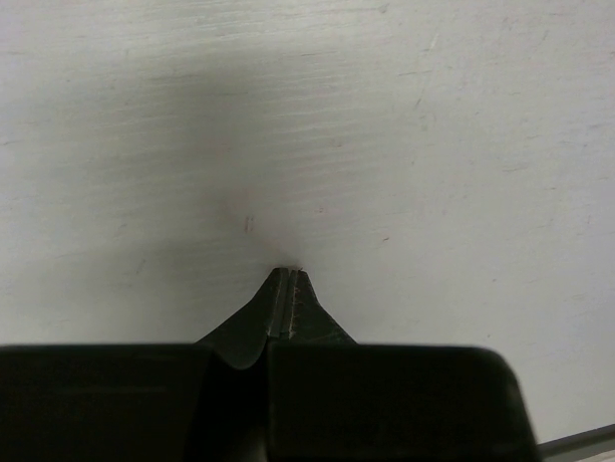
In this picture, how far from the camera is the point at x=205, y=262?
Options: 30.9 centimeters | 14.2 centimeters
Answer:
14.2 centimeters
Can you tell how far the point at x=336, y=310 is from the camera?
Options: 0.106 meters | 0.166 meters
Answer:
0.166 meters
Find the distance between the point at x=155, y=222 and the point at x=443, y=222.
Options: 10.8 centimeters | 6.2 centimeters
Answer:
10.8 centimeters
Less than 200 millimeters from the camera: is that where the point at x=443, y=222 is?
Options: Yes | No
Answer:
Yes
